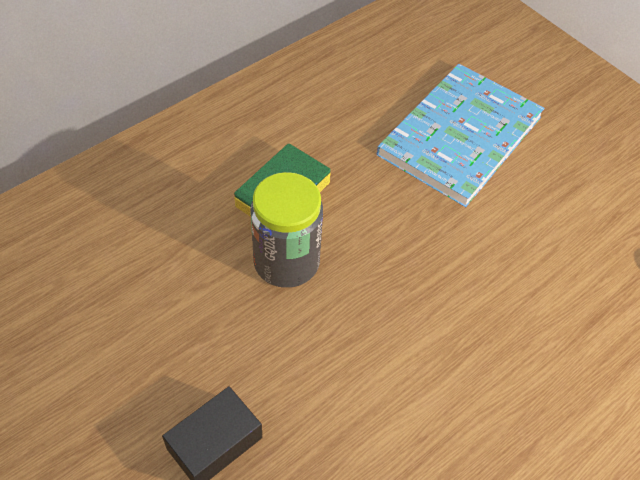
**Question:** How far off is the book at pixel column 460, row 134 from whoever took this picture? Answer in inches. Roughly is fine. Number only.
**Answer:** 40

**Question:** Depth-wise, which is further back, the spot at column 378, row 71 or the jar at pixel column 286, row 229?
**Answer:** spot at column 378, row 71

**Question:** Say whether the box at pixel column 213, row 436 is located less than 56 inches from the camera that shot this.
**Answer:** yes

**Question:** Which one is less deep in the scene, the spot at column 325, row 196 or the spot at column 89, row 412?
**Answer:** spot at column 89, row 412

**Question:** The book at pixel column 460, row 134 to the box at pixel column 213, row 436, how far? Answer in inches. Roughly is fine. Number only.
**Answer:** 20

**Question:** I want to know how far the spot at column 396, row 149 is from the camera. Answer in inches. Roughly is fine. Number only.
**Answer:** 39

**Question:** How far does the camera sit from the spot at column 418, row 177? Answer in inches. Roughly is fine. Number only.
**Answer:** 39

**Question:** The spot at column 471, row 91 is how far from the camera? Answer in inches. Roughly is fine. Number only.
**Answer:** 41

